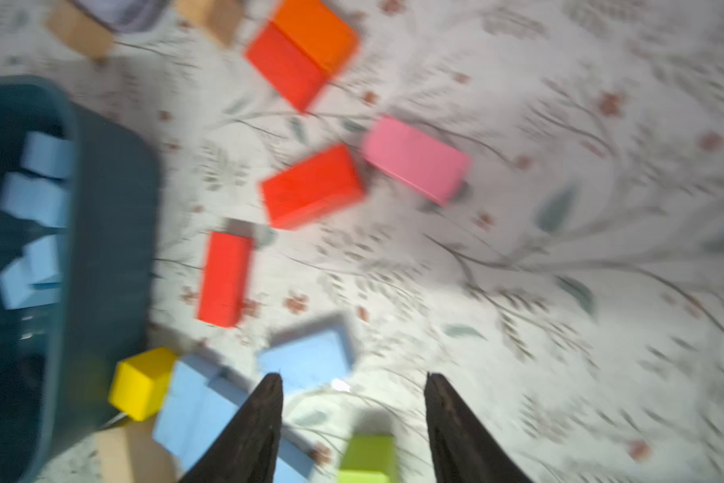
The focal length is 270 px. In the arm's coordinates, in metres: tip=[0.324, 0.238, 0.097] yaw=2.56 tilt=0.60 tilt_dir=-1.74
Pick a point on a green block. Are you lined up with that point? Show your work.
Green block: at (369, 458)
Where the gripper would land, going straight down: (389, 331)
Error right in the picture ≈ -0.010 m
Error up in the picture ≈ -0.064 m
Picture right, in the arm's axes = (cos(yaw), sin(yaw)) = (cos(2.56), sin(2.56)) = (-0.836, 0.549)
Picture up, in the arm's axes = (-sin(yaw), cos(yaw)) = (-0.549, -0.836)
Move = error right × picture right + error up × picture up = -0.010 × (-0.836, 0.549) + (-0.064) × (-0.549, -0.836) = (0.043, 0.048) m
Target = tip + move = (0.324, 0.238) + (0.043, 0.048) = (0.367, 0.286) m
Length of the move = √(0.043² + 0.048²) = 0.064 m
Lined up (within 0.02 m)? 0.064 ≥ 0.02, so no
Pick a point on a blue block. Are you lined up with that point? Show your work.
Blue block: at (47, 155)
Where the gripper would land, going straight down: (389, 331)
Error right in the picture ≈ -0.262 m
Error up in the picture ≈ 0.118 m
Picture right, in the arm's axes = (cos(yaw), sin(yaw)) = (cos(2.56), sin(2.56)) = (-0.836, 0.549)
Picture up, in the arm's axes = (-sin(yaw), cos(yaw)) = (-0.549, -0.836)
Move = error right × picture right + error up × picture up = -0.262 × (-0.836, 0.549) + 0.118 × (-0.549, -0.836) = (0.154, -0.242) m
Target = tip + move = (0.324, 0.238) + (0.154, -0.242) = (0.478, -0.004) m
Length of the move = √(0.154² + (-0.242)²) = 0.287 m
Lined up (within 0.02 m)? 0.287 ≥ 0.02, so no
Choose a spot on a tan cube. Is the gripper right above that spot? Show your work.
Tan cube: at (71, 25)
Where the gripper would land, going straight down: (389, 331)
Error right in the picture ≈ -0.252 m
Error up in the picture ≈ 0.218 m
Picture right, in the arm's axes = (cos(yaw), sin(yaw)) = (cos(2.56), sin(2.56)) = (-0.836, 0.549)
Picture up, in the arm's axes = (-sin(yaw), cos(yaw)) = (-0.549, -0.836)
Move = error right × picture right + error up × picture up = -0.252 × (-0.836, 0.549) + 0.218 × (-0.549, -0.836) = (0.091, -0.321) m
Target = tip + move = (0.324, 0.238) + (0.091, -0.321) = (0.415, -0.083) m
Length of the move = √(0.091² + (-0.321)²) = 0.334 m
Lined up (within 0.02 m)? 0.334 ≥ 0.02, so no
